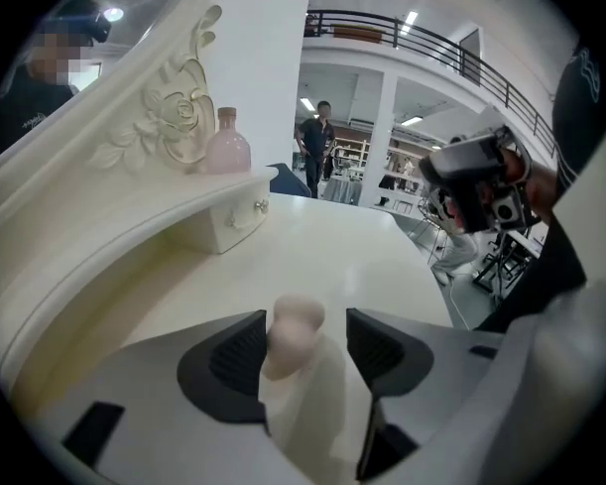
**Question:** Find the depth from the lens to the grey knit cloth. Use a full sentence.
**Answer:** I can't answer that: there isn't a grey knit cloth in the photo.

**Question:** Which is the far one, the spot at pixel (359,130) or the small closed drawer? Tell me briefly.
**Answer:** The spot at pixel (359,130) is deeper.

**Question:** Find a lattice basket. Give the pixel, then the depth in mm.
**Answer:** There isn't a lattice basket in this view.

